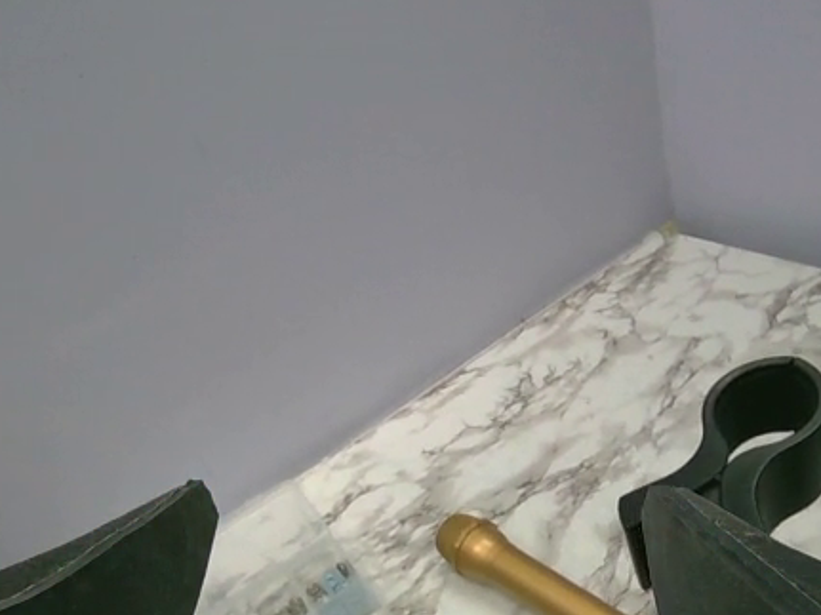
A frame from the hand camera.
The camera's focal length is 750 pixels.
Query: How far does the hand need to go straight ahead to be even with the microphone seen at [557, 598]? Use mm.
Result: 160 millimeters.
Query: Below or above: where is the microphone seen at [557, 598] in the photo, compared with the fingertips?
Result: Below.
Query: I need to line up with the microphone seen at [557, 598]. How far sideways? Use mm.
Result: 73 millimeters right.
